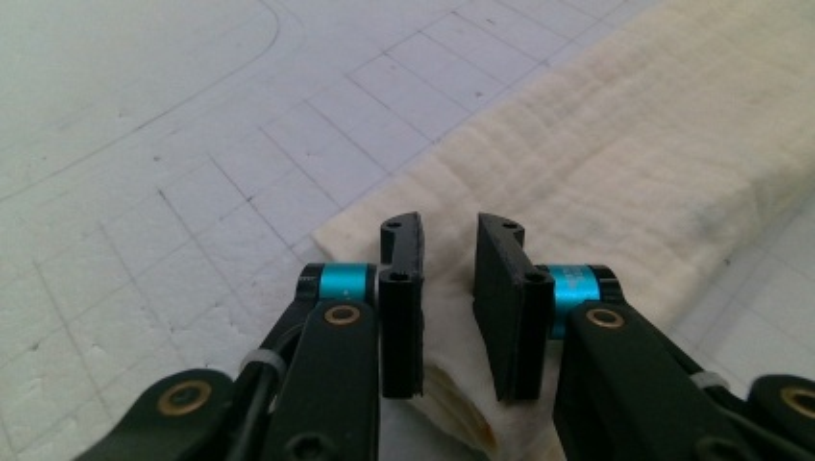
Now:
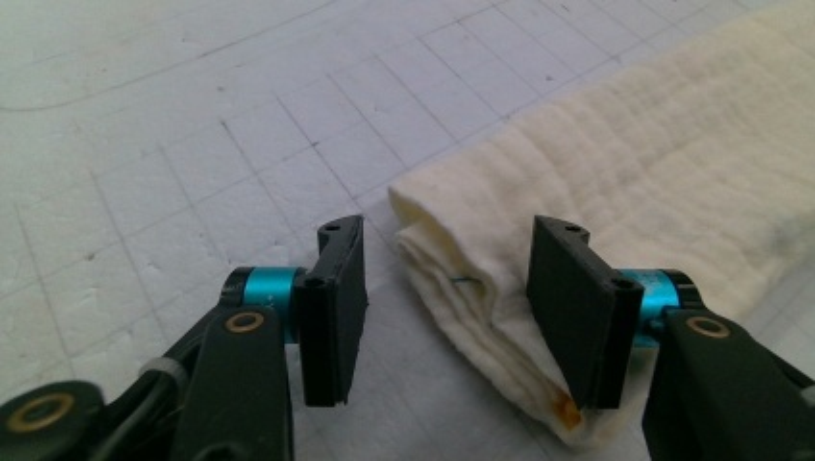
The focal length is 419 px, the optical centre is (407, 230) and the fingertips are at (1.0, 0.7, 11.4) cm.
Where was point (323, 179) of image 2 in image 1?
[260, 233]
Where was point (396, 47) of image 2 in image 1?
[325, 88]
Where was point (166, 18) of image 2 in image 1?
[103, 97]
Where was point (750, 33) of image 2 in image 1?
[664, 24]
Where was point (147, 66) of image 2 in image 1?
[85, 147]
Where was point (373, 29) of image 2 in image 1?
[302, 75]
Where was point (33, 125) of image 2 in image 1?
out of view
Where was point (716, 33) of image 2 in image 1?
[629, 28]
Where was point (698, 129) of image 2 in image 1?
[614, 131]
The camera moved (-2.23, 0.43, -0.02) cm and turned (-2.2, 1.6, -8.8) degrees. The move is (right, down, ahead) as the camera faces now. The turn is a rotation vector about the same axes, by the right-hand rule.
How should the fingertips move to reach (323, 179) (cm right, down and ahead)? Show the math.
Match in image 1: (260, 233)
Lens distortion: small
With the camera's turn undone = (260, 233) rotated by (2.2, -1.6, 8.8) degrees = (249, 193)
Shift in x = 249 - 323 = -74 px
Pixels from centre = 249 - 407 = -158 px
Depth = (focal length · move right - pixels from centre · move ahead) / shift = (419 · (-2.23) - (-158) · (-0.02)) / (-74) = (-934.37 - 3.16) / (-74) = -937.53 / (-74) = 12.7 cm
Right of the camera = (x - centre x) · depth / focal length = (323 - 407) · 12.7 / 419 = -2.5 cm
Down from the camera = (y - centre y) · depth / focal length = (179 - 230) · 12.7 / 419 = -1.5 cm
Offset = (right, down, depth) - fingertips = (-2.5, -1.5, 12.7) - (1.0, 0.7, 11.4) = (-3.5, -2.2, 1.3) cm
Between the fingers? no
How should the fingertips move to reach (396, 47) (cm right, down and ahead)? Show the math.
Match in image 1: (325, 88)
Lens distortion: small
With the camera's turn undone = (325, 88) rotated by (2.2, -1.6, 8.8) degrees = (336, 57)
Shift in x = 336 - 396 = -60 px
Pixels from centre = 336 - 407 = -71 px
Depth = (focal length · move right - pixels from centre · move ahead) / shift = (419 · (-2.23) - (-71) · (-0.02)) / (-60) = (-934.37 - 1.42) / (-60) = -935.79 / (-60) = 15.6 cm
Right of the camera = (x - centre x) · depth / focal length = (396 - 407) · 15.6 / 419 = -0.4 cm
Down from the camera = (y - centre y) · depth / focal length = (47 - 230) · 15.6 / 419 = -6.8 cm
Offset = (right, down, depth) - fingertips = (-0.4, -6.8, 15.6) - (1.0, 0.7, 11.4) = (-1.4, -7.5, 4.2) cm
Between the fingers? no
